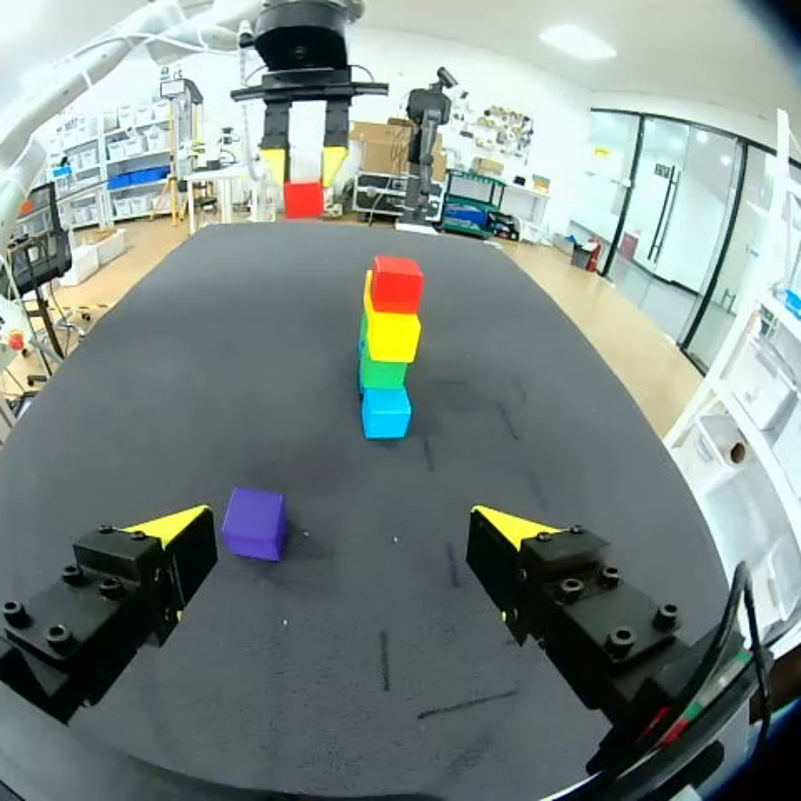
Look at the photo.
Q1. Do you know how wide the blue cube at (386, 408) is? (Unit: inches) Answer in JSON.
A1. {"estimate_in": 1.4}

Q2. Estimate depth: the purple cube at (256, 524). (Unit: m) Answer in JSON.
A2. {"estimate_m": 0.173}

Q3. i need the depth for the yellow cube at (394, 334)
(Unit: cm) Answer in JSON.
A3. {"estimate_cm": 23.1}

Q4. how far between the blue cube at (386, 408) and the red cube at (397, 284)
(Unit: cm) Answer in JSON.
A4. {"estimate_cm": 8.7}

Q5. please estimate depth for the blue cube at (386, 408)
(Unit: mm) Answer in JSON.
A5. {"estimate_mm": 252}

